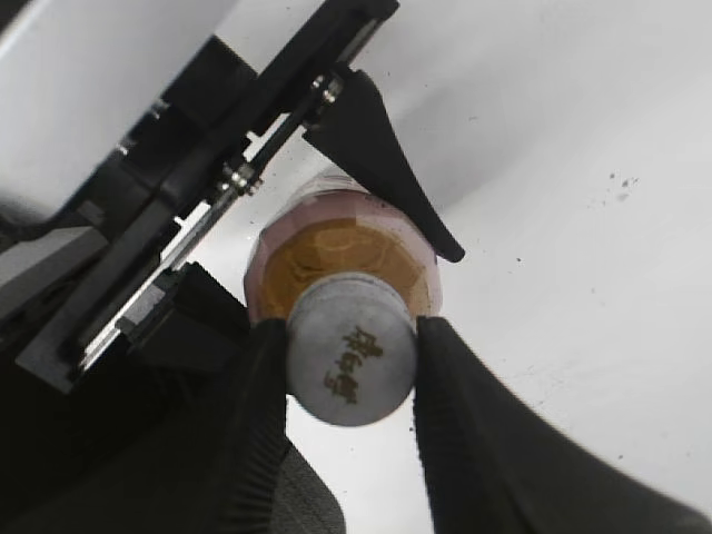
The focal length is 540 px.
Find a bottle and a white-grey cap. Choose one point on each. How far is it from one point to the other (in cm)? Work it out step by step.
Bottle: pixel (359, 289), depth ≈ 11.4 cm
White-grey cap: pixel (352, 353), depth ≈ 11.2 cm
Offset across the image ≈ 1.3 cm
Depth offset = 11.4 − 11.2 = 0.2 cm
Distance = √(offset across the image² + depth offset²) = √(1.3² + 0.2²) = 1.3 cm
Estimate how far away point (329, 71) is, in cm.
16.8
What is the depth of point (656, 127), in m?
0.33
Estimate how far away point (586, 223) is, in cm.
33.4
